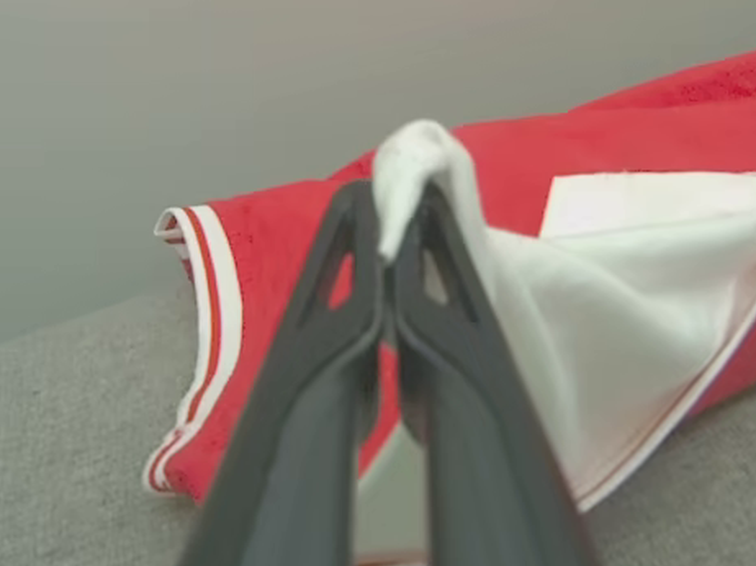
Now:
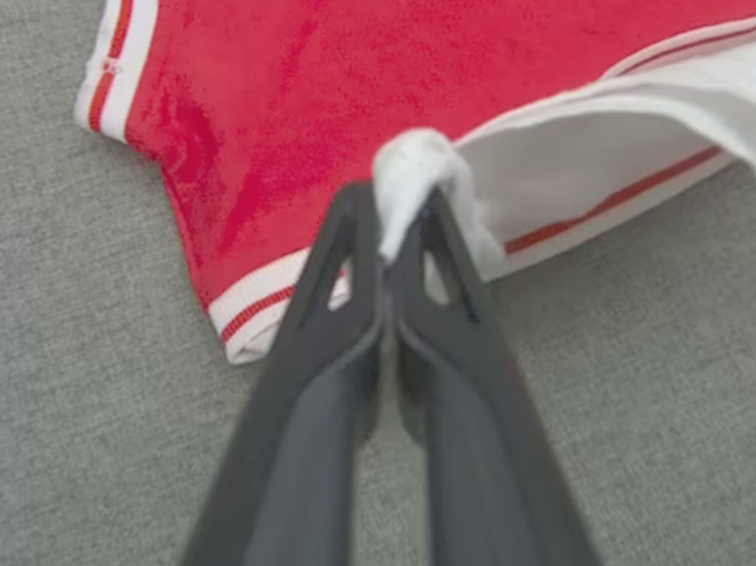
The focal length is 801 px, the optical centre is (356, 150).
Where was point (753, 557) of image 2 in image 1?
out of view
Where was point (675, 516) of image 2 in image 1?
out of view
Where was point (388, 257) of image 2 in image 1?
on the gripper
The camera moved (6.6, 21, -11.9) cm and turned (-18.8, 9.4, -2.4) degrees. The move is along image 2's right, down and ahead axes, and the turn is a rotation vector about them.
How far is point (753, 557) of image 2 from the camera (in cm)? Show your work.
Same point in image 1: out of view, so can't triangulate
Estimated depth ≈ 18.3 cm
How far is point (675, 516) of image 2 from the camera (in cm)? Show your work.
Same point in image 1: out of view, so can't triangulate
Estimated depth ≈ 18.6 cm
